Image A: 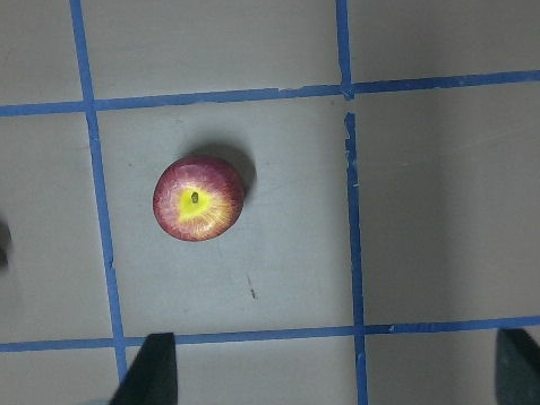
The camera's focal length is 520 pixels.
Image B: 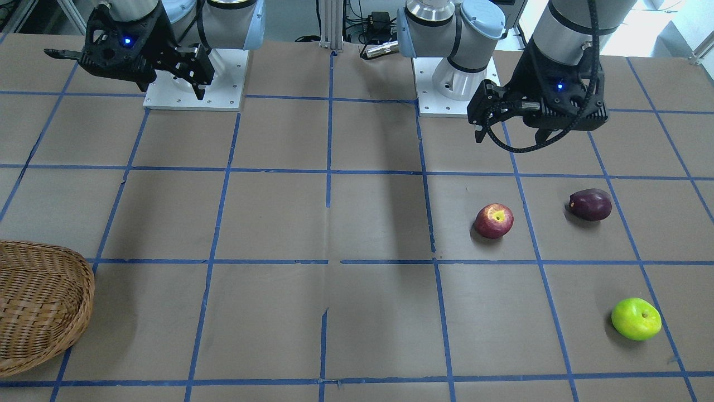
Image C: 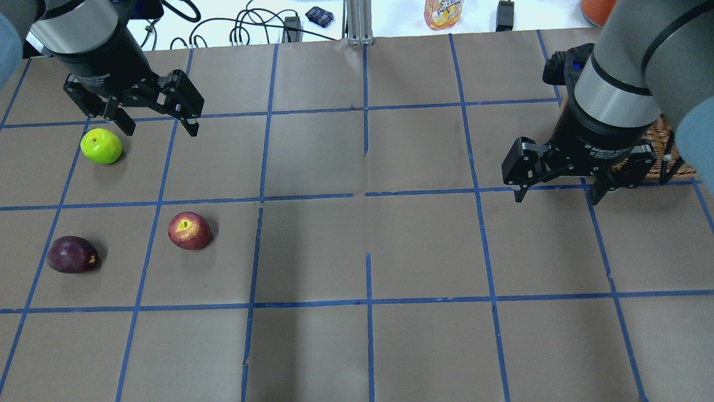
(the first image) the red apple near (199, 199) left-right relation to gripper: left
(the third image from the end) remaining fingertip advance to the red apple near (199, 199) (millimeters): 280
